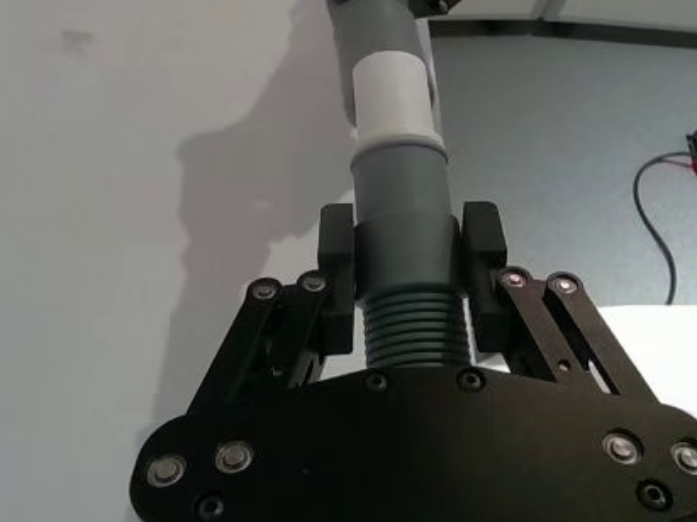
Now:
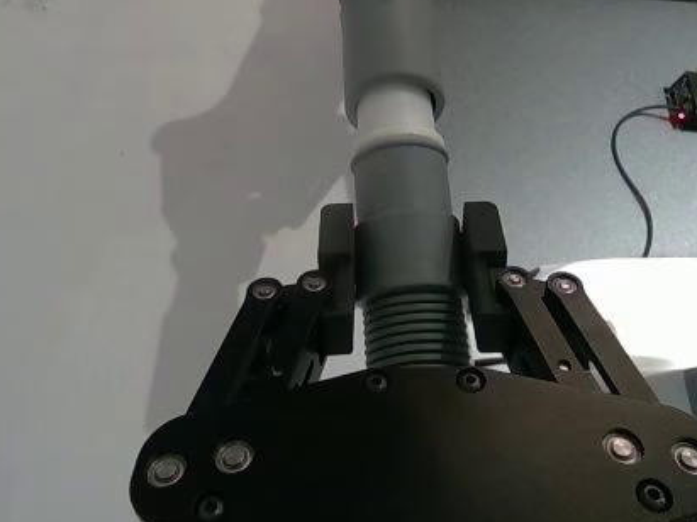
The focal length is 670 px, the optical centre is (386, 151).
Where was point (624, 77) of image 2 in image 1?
[647, 123]
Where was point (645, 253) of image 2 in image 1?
[668, 301]
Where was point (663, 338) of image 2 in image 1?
[686, 385]
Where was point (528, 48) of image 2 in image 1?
[549, 94]
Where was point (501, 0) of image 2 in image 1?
[523, 47]
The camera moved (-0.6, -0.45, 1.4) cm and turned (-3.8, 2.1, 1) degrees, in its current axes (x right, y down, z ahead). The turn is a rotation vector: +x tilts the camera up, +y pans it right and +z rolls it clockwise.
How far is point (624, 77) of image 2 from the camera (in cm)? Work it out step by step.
Match in image 1: (647, 123)
Lens distortion: small
With the camera's turn undone = (647, 123) rotated by (3.8, -2.1, -1) degrees = (619, 75)
Shift in x = 619 - 624 = -5 px, too small to triangulate
Estimated depth ~ 158.2 cm
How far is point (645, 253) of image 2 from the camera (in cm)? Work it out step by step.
Match in image 1: (668, 301)
Lens distortion: small
With the camera's turn undone = (668, 301) rotated by (3.8, -2.1, -1) degrees = (638, 249)
Shift in x = 638 - 645 = -7 px, too small to triangulate
Estimated depth ~ 134.7 cm
